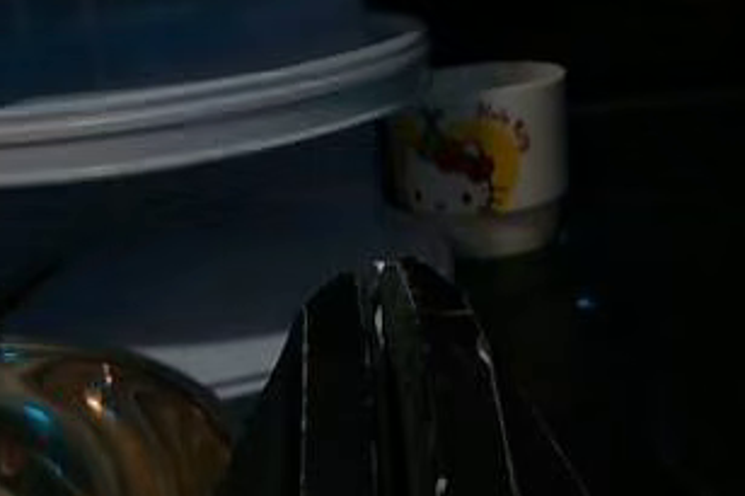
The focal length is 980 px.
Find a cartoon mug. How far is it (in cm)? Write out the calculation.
Position in the image: (480, 153)
Edges: (393, 159), (564, 159)
Apparent span = 564 − 393 = 171 px
Physical span ≈ 8.1 cm
Depth = focal length × physical span / apparent span = 980 × 8.1 / 171 = 46.4 cm
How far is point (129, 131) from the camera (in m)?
0.317
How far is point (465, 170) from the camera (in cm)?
45.2
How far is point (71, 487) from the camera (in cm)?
19.0
